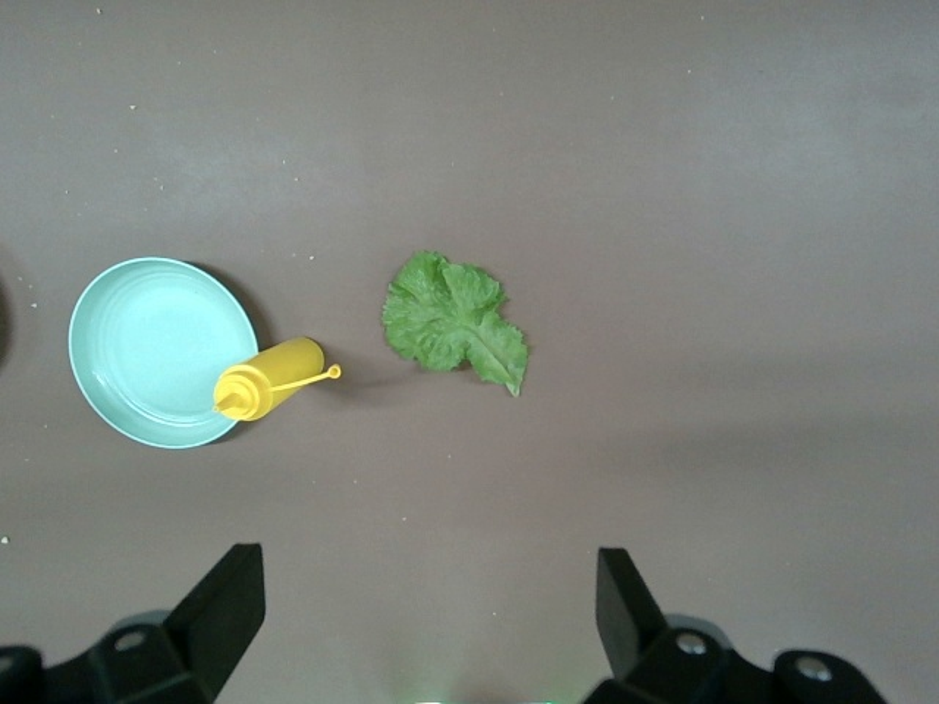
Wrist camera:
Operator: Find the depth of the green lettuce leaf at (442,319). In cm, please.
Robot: 56.4 centimetres.
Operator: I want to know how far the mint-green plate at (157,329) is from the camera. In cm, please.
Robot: 58.8 centimetres.
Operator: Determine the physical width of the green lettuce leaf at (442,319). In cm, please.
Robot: 14.1 centimetres.
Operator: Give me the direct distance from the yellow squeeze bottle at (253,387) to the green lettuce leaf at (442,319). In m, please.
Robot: 0.197 metres.
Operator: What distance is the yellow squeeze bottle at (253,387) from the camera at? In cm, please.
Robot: 44.0 centimetres.
